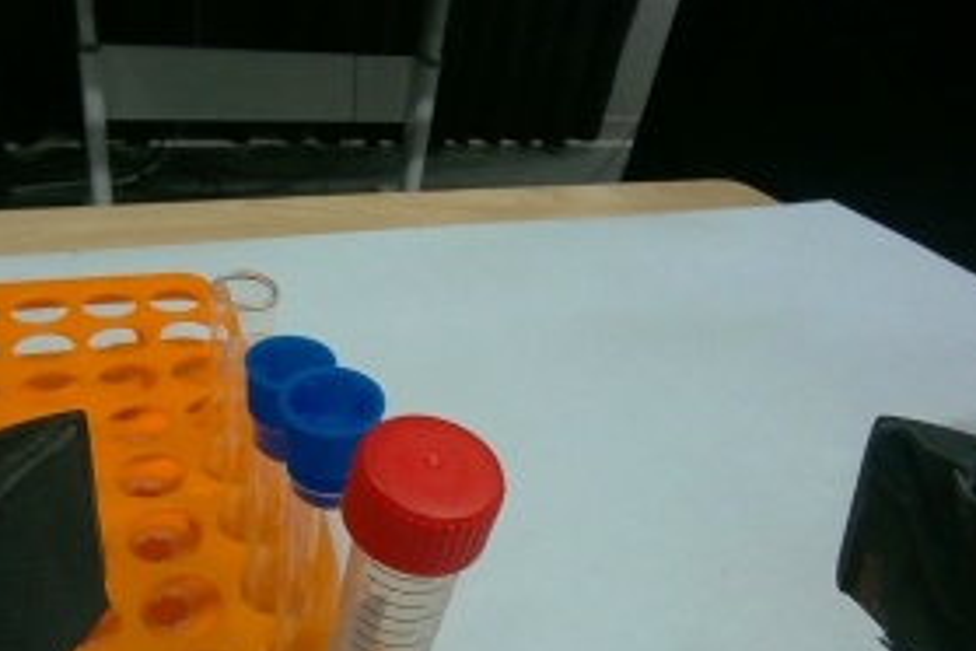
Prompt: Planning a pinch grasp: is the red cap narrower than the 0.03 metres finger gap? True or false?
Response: true

